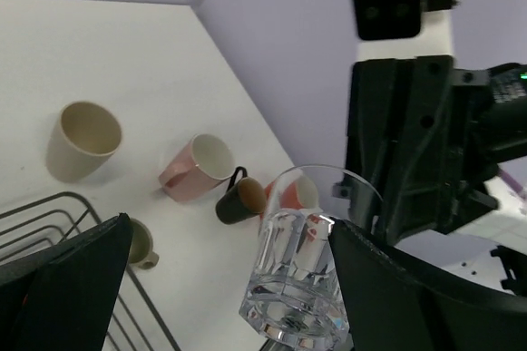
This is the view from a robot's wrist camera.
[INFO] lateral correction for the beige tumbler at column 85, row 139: left: 0.218 m
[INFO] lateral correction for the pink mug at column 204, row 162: left: 0.060 m
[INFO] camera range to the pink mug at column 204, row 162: 0.551 m
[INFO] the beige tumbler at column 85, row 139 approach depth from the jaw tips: 0.274 m
